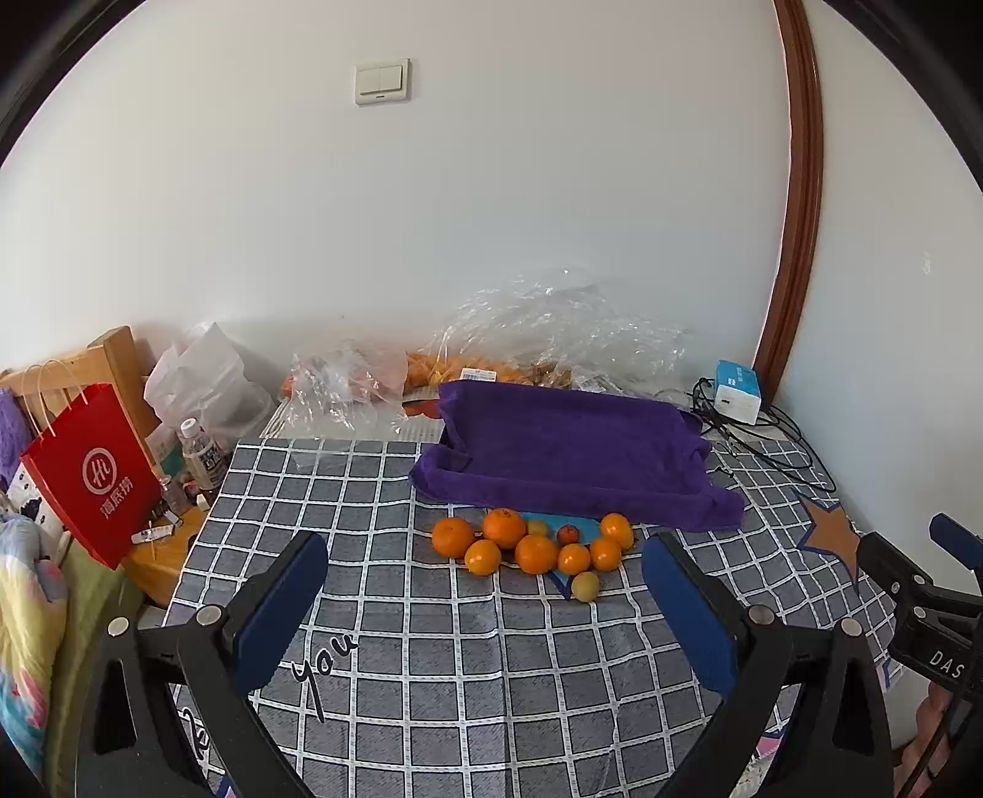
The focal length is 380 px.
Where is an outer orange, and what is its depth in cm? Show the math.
Location: (503, 527)
Edges: (486, 515), (520, 538)
Span in the image = √((520 - 486)² + (538 - 515)²) = 41 px
Actual span ≈ 3.9 cm
Distance = focal length × actual span / span in the image = 380 × 3.9 / 41 = 36.1 cm
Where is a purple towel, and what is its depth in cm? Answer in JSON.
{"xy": [534, 450], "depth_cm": 48.2}
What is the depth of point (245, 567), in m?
0.302
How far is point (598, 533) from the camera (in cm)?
37.7
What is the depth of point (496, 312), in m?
0.595
